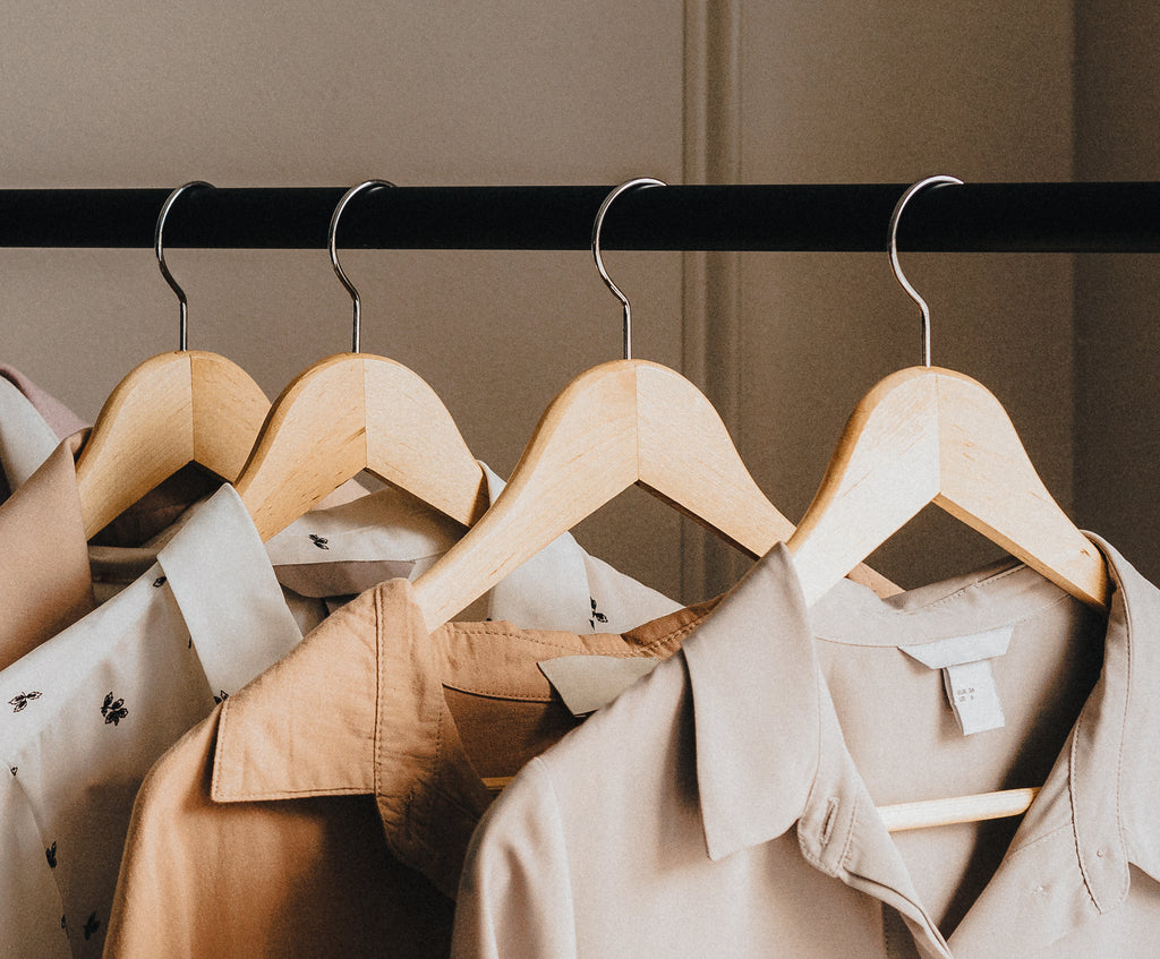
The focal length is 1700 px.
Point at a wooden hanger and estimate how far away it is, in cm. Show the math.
Position in the image: (949, 473)
Endpoints: (903, 195), (996, 816)
Apparent size = √((996 - 903)² + (816 - 195)²) = 628 px
Real size ≈ 23.8 cm
Depth = focal length · real size / apparent size = 1700 · 23.8 / 628 = 64.4 cm
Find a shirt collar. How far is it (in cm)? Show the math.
Position in the image: (395, 715)
Endpoints: (214, 773), (709, 607)
Apparent size = √((709 - 214)² + (773 - 607)²) = 522 px
Real size ≈ 17.9 cm
Depth = focal length · real size / apparent size = 1700 · 17.9 / 522 = 58.3 cm
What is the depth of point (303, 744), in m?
0.574
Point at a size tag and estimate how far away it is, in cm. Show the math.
Position in the image: (593, 678)
Endpoints: (548, 682), (659, 661)
Apparent size = √((659 - 548)² + (682 - 661)²) = 113 px
Real size ≈ 4.5 cm
Depth = focal length · real size / apparent size = 1700 · 4.5 / 113 = 67.7 cm
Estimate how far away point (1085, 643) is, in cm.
69.6
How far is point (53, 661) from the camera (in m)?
0.597
